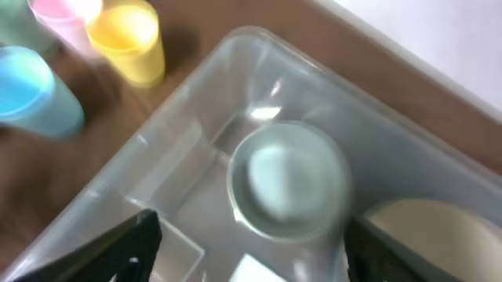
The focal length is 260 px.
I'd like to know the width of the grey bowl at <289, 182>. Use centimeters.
I'd say 12.9 centimeters.
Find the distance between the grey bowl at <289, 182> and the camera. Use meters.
0.306 meters.
